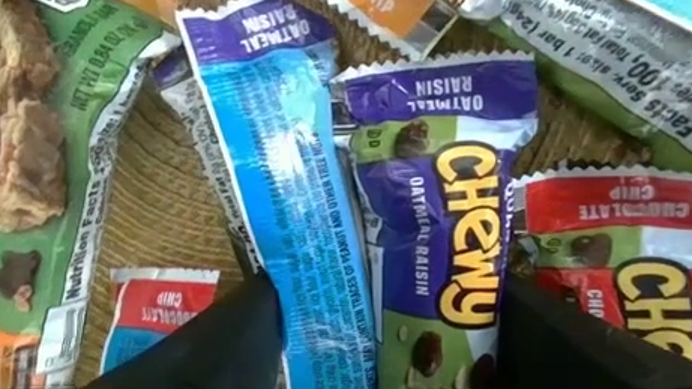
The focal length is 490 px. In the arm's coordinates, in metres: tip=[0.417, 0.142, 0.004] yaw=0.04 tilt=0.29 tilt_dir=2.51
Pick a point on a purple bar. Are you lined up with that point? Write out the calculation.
Purple bar: at (440, 254)
Going straight down, the gripper lands at: (381, 283)
Error right in the picture ~ 0.013 m
Error up in the picture ~ 0.011 m
Picture right, in the arm's axes = (cos(yaw), sin(yaw)) = (cos(0.04), sin(0.04)) = (0.999, 0.040)
Picture up, in the arm's axes = (-sin(yaw), cos(yaw)) = (-0.040, 0.999)
Move = error right * picture right + error up * picture up = 0.013 * (0.999, 0.040) + 0.011 * (-0.040, 0.999) = (0.013, 0.012) m
New position = tip + move = (0.417, 0.142) + (0.013, 0.012) = (0.430, 0.154) m
Distance to move = sqrt(0.013**2 + 0.012**2) = 0.018 m
Lined up (within 0.02 m)? 0.018 < 0.02, so yes
